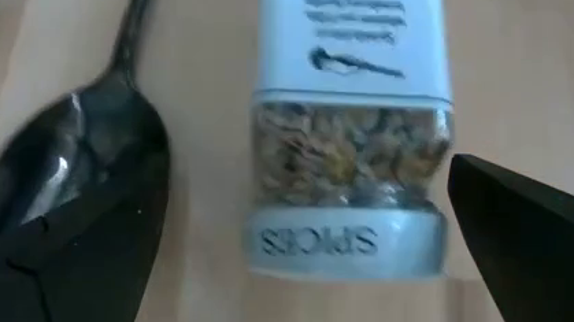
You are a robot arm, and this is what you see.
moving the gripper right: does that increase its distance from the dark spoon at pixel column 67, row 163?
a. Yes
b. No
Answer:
a
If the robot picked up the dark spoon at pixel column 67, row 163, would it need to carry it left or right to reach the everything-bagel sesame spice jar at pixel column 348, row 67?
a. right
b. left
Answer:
a
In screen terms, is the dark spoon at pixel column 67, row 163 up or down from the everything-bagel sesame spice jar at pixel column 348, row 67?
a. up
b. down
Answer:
b
